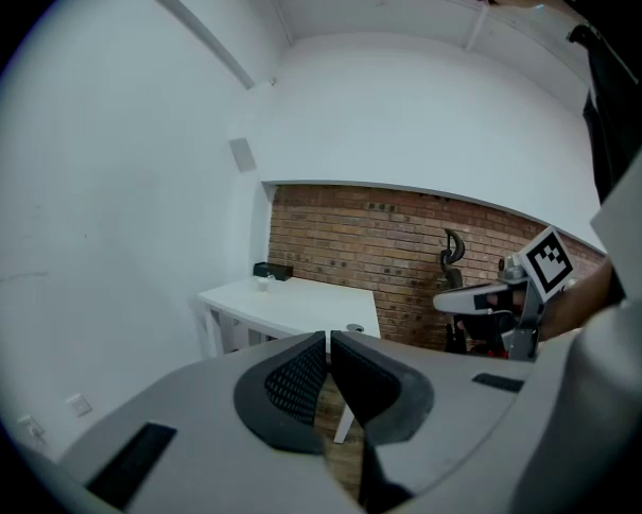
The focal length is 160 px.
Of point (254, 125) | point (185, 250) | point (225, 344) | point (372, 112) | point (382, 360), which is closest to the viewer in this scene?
point (382, 360)

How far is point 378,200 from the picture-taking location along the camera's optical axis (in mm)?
990

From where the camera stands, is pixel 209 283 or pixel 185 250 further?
pixel 209 283

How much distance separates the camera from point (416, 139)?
748 mm

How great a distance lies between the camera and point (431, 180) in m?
0.76

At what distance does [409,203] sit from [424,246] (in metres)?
0.31

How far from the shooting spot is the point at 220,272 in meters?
0.98

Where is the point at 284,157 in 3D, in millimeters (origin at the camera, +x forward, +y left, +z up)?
(962, 246, 669)

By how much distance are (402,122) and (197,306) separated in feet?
5.58

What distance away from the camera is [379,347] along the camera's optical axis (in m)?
0.08

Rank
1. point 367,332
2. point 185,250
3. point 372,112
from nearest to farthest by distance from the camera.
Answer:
point 367,332 < point 185,250 < point 372,112

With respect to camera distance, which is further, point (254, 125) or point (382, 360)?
point (254, 125)

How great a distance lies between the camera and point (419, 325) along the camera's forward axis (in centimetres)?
97.4

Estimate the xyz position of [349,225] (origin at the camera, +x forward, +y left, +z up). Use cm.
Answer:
(105.2, -19.2, 21.1)

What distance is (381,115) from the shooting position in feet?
2.55

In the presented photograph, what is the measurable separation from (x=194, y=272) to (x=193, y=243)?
163 millimetres

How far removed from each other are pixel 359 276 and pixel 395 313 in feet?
1.20

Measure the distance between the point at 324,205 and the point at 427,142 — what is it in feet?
2.58

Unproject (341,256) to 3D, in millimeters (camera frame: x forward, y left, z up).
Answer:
(1081, -137, 3)

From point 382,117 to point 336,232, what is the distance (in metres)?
0.82

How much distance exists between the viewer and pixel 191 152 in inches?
24.27

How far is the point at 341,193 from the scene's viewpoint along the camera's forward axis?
1048 mm

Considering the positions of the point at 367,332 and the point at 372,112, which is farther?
the point at 372,112
